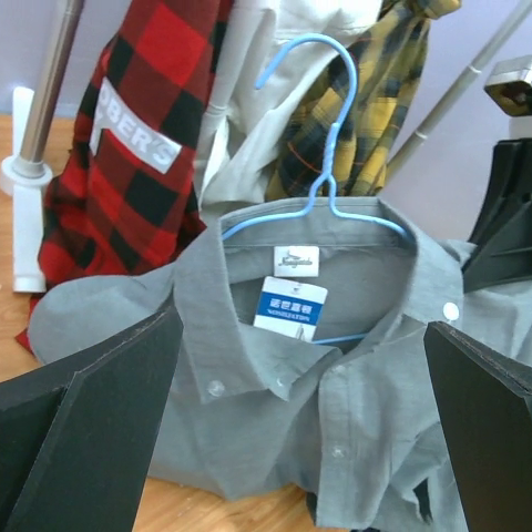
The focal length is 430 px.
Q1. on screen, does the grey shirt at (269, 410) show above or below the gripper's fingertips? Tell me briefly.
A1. The grey shirt at (269, 410) appears below the gripper's fingertips in the picture.

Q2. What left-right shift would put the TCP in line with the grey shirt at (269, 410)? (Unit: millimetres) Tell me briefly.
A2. Roughly 27 millimeters to the left.

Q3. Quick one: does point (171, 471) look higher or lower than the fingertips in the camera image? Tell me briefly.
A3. In the camera image, point (171, 471) appears lower than the fingertips.

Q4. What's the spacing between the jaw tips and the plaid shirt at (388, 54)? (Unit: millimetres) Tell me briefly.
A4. Close to 431 millimeters.

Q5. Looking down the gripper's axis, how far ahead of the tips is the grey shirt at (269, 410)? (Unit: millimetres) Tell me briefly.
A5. The grey shirt at (269, 410) is 54 millimeters ahead.

